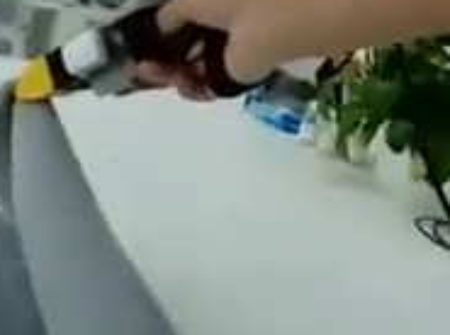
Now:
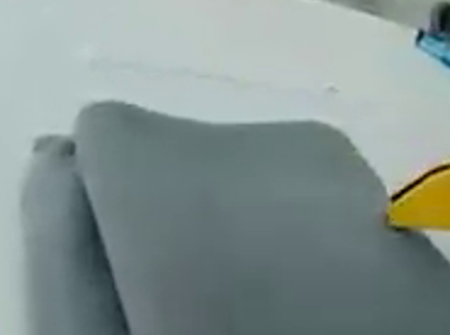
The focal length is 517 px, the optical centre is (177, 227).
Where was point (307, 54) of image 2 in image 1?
[110, 133]
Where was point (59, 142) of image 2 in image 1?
out of view
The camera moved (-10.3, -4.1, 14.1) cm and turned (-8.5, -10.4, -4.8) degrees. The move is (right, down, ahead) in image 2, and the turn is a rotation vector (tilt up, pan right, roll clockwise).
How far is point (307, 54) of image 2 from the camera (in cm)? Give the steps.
Same point in image 1: (110, 133)
Lens distortion: too large to triangulate
Depth by eye ≈ 56.8 cm
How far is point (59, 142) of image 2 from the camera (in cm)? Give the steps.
Same point in image 1: out of view, so can't triangulate
Depth by eye ≈ 27.7 cm
